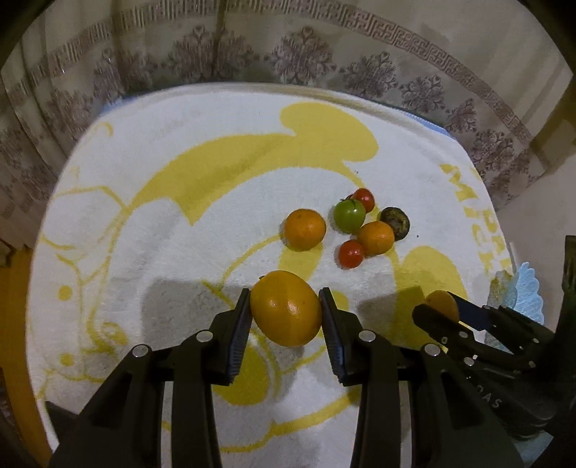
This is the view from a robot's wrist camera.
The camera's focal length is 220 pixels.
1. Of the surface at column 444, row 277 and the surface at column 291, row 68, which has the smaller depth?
the surface at column 444, row 277
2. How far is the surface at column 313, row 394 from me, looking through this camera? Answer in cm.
16 cm
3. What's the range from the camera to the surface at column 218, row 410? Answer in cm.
14 cm
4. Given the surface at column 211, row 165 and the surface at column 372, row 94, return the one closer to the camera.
the surface at column 211, row 165
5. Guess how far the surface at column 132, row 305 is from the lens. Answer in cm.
16 cm
